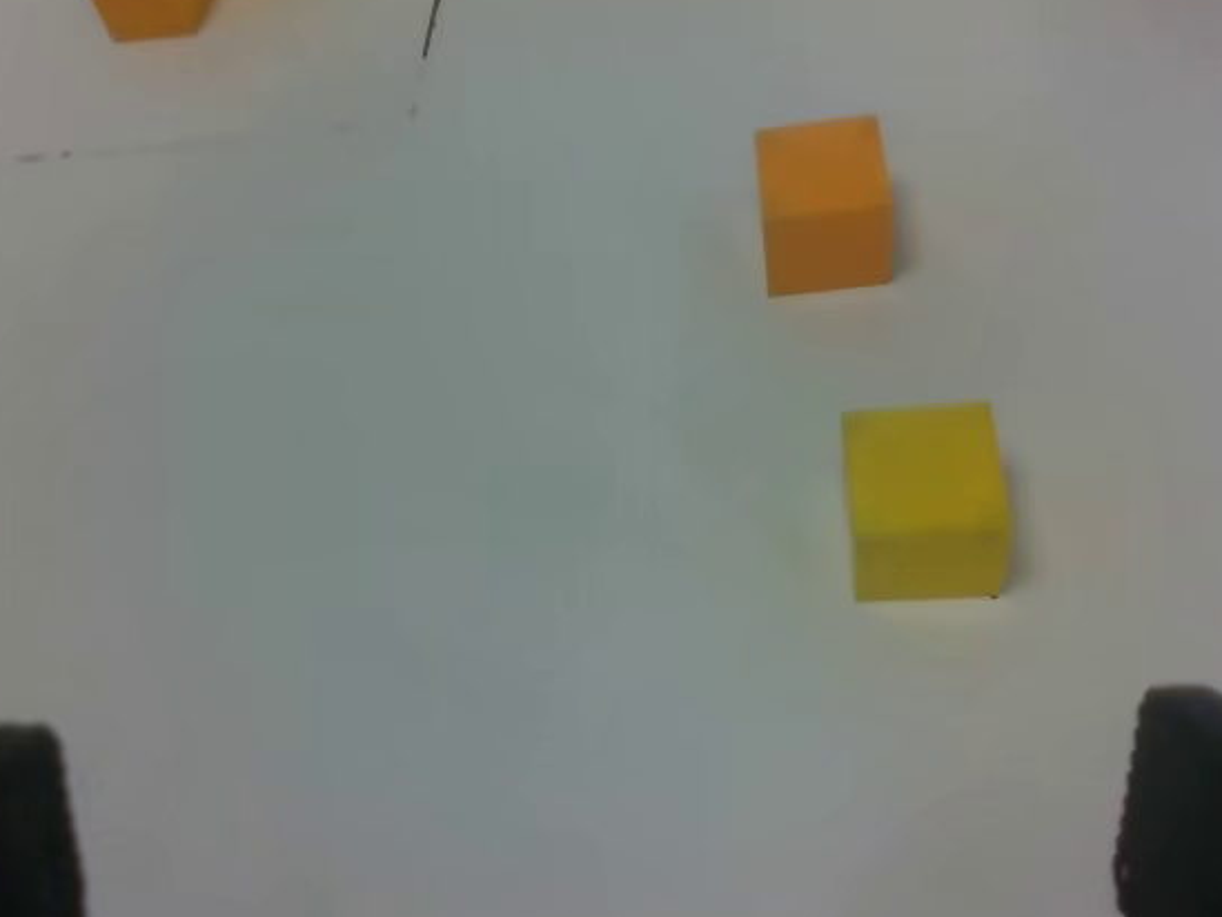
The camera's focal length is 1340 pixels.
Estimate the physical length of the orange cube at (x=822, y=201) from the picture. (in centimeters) 5.7 centimeters
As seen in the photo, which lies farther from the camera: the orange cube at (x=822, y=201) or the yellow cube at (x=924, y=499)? the orange cube
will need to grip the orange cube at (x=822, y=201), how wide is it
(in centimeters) 4.0 centimeters
